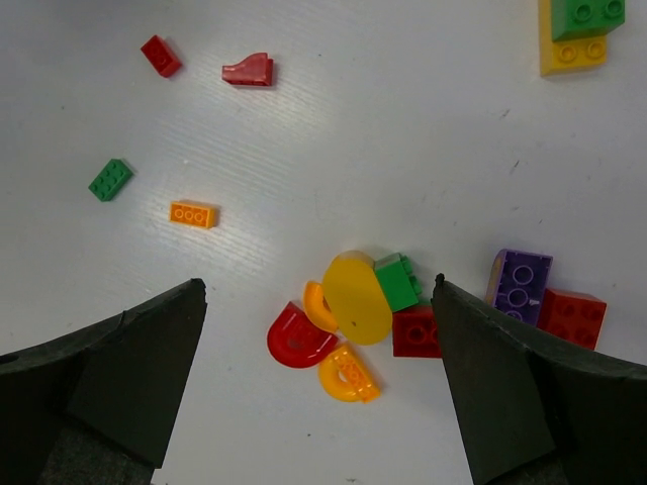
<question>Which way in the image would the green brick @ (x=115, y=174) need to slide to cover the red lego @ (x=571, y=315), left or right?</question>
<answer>right</answer>
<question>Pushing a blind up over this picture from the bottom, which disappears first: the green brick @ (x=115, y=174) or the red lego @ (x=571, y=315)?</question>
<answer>the red lego</answer>
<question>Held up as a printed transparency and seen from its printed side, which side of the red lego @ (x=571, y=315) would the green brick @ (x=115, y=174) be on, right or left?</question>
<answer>left</answer>
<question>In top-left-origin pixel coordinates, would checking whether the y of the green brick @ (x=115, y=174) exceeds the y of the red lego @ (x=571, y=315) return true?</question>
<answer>no</answer>
